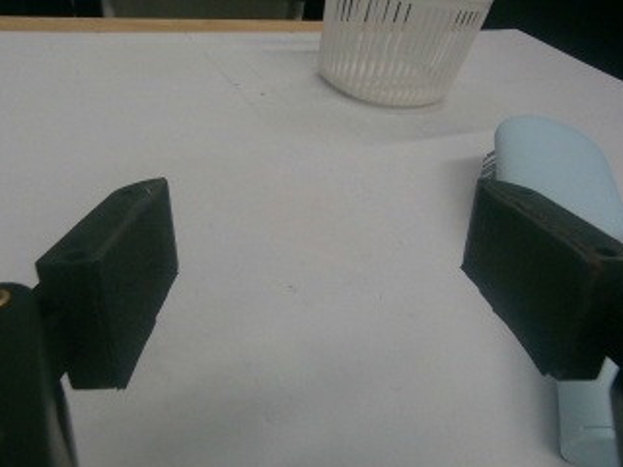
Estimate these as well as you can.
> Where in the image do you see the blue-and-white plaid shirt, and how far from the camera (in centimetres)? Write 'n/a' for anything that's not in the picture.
n/a
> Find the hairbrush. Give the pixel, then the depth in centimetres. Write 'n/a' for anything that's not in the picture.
(559, 179), 23.9 centimeters
